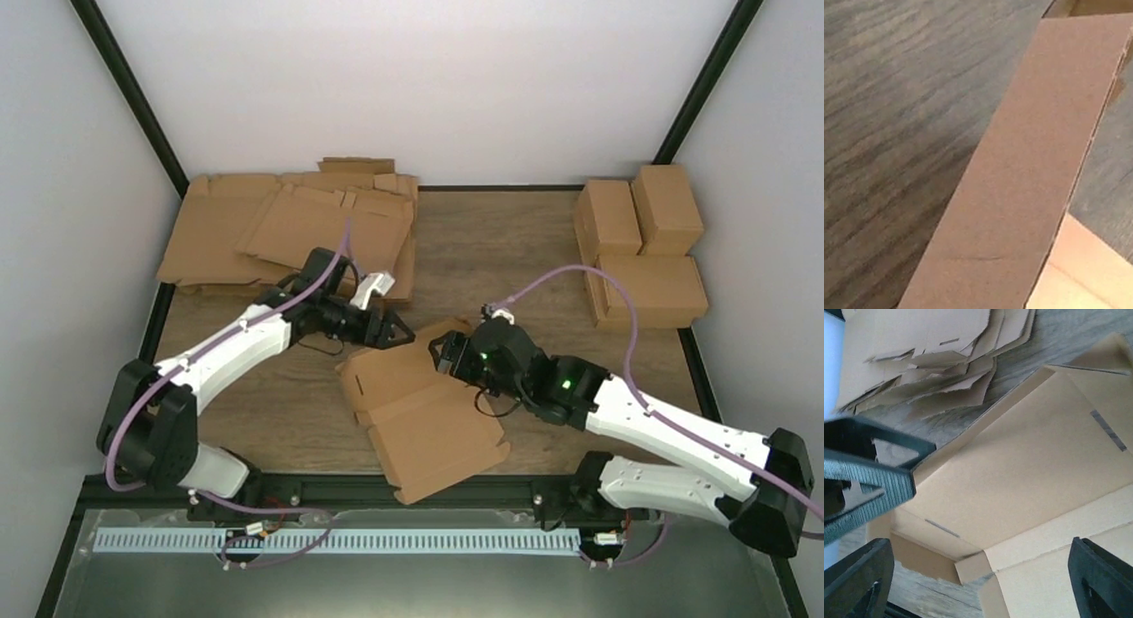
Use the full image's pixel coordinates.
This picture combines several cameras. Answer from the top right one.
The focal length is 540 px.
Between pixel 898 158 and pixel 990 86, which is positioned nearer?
pixel 898 158

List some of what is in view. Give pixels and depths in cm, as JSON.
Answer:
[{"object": "raised side wall", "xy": [1006, 258], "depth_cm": 11.3}]

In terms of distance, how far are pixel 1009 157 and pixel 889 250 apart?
0.419 ft

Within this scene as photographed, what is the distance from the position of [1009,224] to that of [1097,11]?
8.9 centimetres

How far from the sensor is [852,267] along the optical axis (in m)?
0.232

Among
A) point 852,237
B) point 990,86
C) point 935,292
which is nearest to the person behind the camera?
point 935,292

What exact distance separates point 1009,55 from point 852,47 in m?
0.092

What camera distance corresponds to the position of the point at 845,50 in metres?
0.250

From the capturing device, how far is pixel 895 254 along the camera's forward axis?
0.805 feet

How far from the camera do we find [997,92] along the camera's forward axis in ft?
0.982

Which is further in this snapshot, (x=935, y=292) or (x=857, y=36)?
(x=857, y=36)

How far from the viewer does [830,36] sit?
0.809 ft

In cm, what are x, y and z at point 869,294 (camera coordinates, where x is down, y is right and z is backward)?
(6.0, -4.6, -23.5)

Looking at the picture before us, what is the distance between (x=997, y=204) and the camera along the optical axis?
124 mm

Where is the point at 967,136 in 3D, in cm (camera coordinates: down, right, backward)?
(-0.9, -0.5, -28.1)

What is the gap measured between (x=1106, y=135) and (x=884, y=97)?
155 millimetres

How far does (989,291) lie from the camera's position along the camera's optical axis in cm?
11.1

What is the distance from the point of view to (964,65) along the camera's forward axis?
28.8 centimetres
